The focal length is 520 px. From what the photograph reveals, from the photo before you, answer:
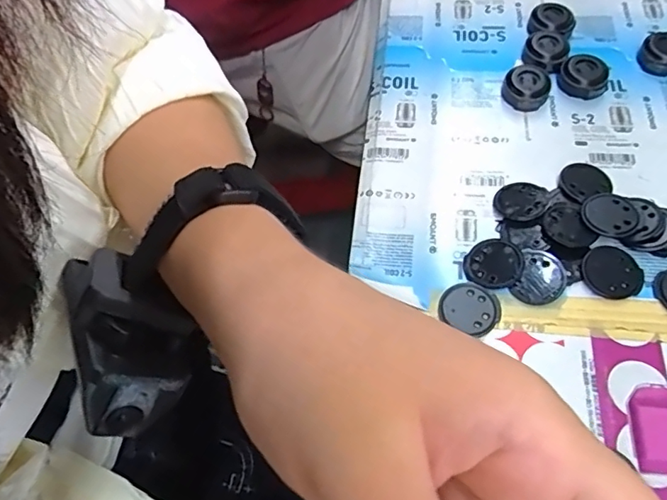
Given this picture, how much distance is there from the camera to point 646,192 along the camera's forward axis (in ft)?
0.918

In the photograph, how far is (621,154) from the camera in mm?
303

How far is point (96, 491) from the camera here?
0.847 feet

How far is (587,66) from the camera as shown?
324 millimetres

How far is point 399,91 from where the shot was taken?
0.349m

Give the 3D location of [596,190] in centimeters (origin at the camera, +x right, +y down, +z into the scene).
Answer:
(14.9, -3.4, 28.6)

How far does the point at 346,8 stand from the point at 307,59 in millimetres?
82

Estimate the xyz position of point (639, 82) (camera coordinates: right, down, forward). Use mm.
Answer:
(201, -110, 330)

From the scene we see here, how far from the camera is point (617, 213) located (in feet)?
0.900

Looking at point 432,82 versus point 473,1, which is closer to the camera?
point 432,82

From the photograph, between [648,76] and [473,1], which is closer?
[648,76]

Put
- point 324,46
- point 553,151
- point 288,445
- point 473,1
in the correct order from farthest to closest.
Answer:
point 324,46, point 473,1, point 553,151, point 288,445

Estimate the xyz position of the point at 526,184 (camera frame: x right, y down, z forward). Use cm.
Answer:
(11.2, -3.8, 29.7)

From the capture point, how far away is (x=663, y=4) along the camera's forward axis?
0.362m

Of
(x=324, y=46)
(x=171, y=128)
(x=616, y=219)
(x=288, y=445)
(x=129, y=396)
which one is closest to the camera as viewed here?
(x=288, y=445)

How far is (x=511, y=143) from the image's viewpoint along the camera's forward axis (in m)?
0.318

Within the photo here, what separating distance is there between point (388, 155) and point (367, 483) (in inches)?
10.00

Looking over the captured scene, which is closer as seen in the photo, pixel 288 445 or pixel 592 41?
pixel 288 445

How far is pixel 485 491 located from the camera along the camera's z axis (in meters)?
0.105

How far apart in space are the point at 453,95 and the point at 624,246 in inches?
5.76

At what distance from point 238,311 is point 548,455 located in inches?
2.80

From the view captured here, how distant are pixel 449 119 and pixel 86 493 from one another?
0.949 feet

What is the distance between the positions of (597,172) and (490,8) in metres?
0.166
